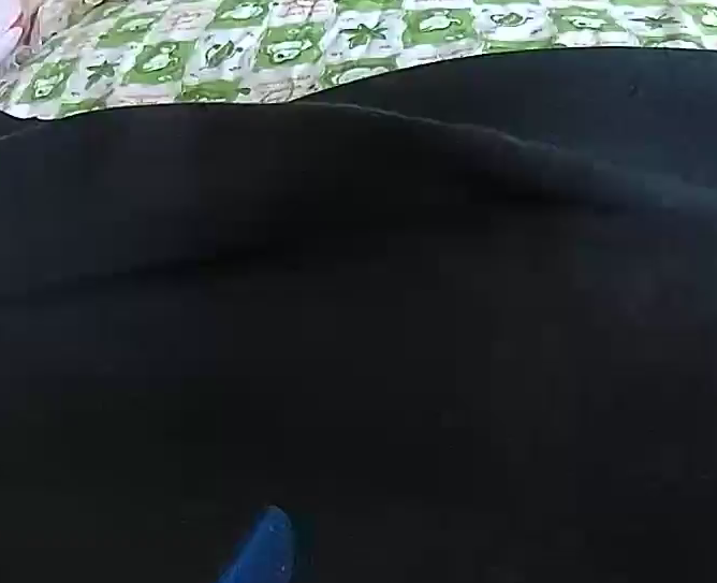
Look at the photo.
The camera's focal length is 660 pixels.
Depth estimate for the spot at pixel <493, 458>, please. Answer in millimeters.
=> approx. 149 mm
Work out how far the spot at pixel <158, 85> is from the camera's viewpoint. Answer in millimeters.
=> approx. 344 mm
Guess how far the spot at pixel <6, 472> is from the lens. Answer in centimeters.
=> approx. 17.1 cm
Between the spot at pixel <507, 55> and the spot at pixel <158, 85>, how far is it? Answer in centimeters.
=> approx. 20.8 cm
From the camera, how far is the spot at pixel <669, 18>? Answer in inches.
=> approx. 12.7 in
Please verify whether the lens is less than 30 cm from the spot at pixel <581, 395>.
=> yes
